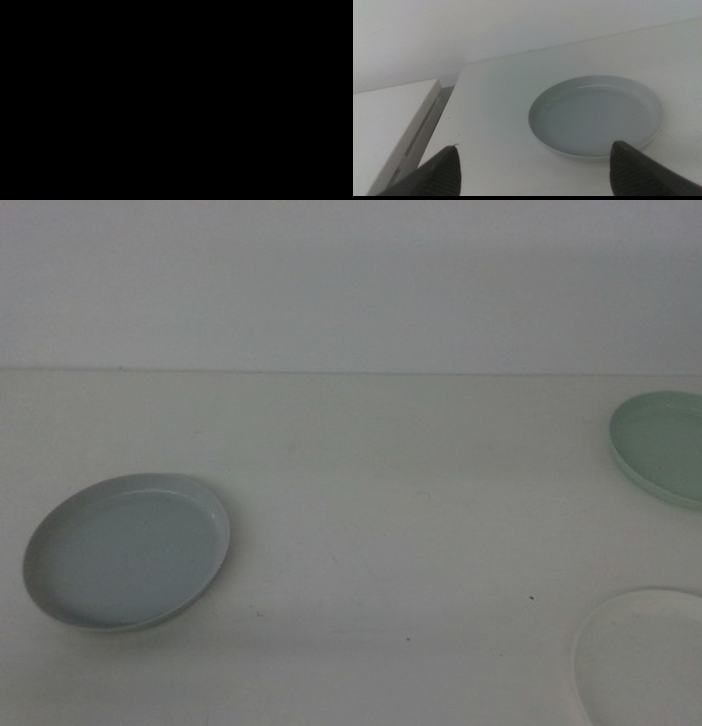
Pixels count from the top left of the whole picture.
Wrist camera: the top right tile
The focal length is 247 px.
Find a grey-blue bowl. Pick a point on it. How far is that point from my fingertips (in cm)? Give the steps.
Where the fingertips would meet: pixel (535, 162), depth ≈ 11.9 cm
Grey-blue bowl: pixel (596, 116), depth ≈ 36.6 cm
Ahead = object depth - fingertip depth = 36.6 - 11.9 = 24.7 cm
Right of the fingertips ≈ 9.9 cm
Down from the fingertips ≈ -0.3 cm
Distance = √(ahead² + right² + down²) = √(24.7² + 9.9² + (-0.3)²) = 26.6 cm
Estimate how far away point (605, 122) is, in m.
0.353
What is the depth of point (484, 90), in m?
0.513
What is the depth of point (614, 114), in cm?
36.3
